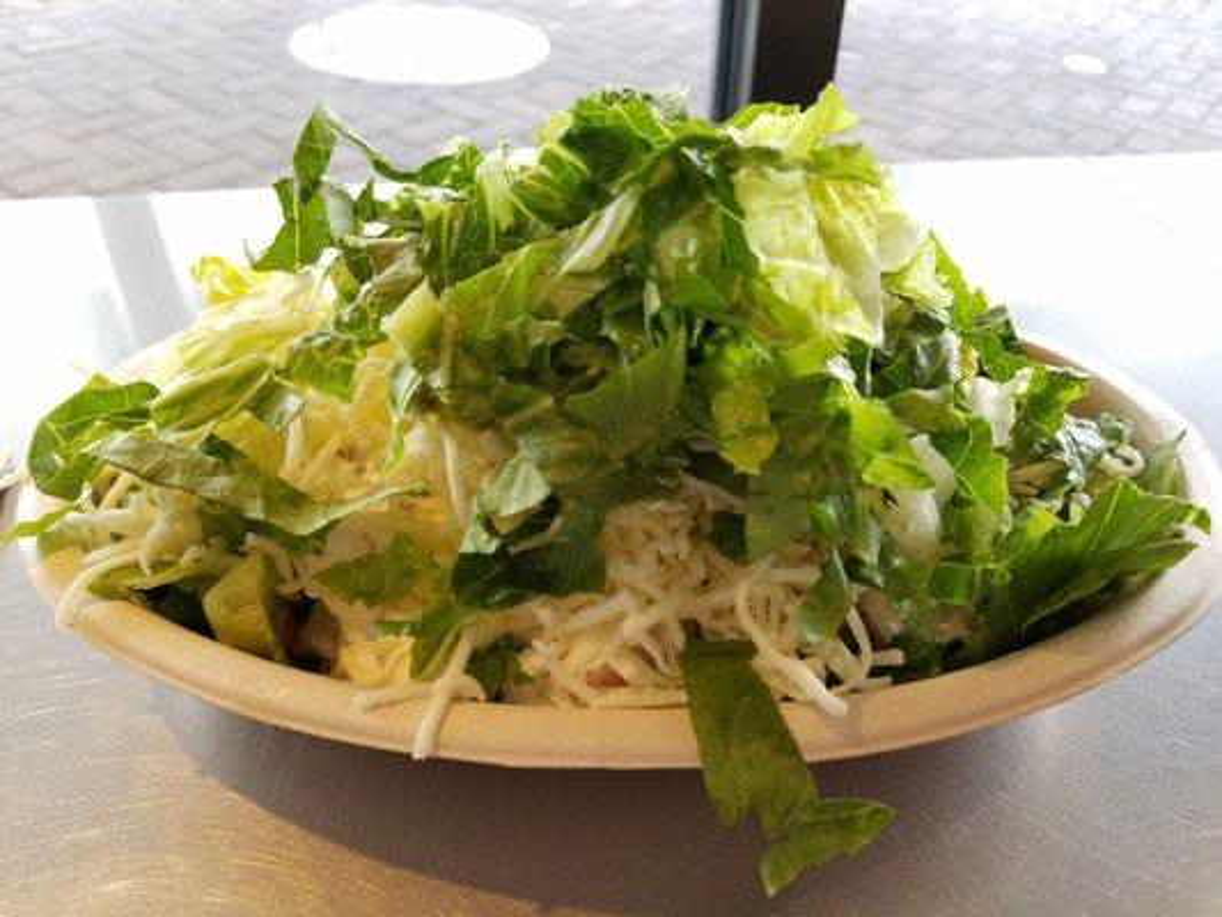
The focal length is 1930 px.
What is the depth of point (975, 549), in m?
0.35
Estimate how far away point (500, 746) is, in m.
0.33
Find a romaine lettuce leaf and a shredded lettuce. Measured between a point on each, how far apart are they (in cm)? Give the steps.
Romaine lettuce leaf: at (764, 766), depth ≈ 32.6 cm
Shredded lettuce: at (606, 409), depth ≈ 32.5 cm
Offset across the image ≈ 6.6 cm
Depth offset = 32.6 − 32.5 = 0.1 cm
Total distance = √(offset across the image² + depth offset²) = √(6.6² + 0.1²) = 6.6 cm
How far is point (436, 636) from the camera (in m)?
0.34
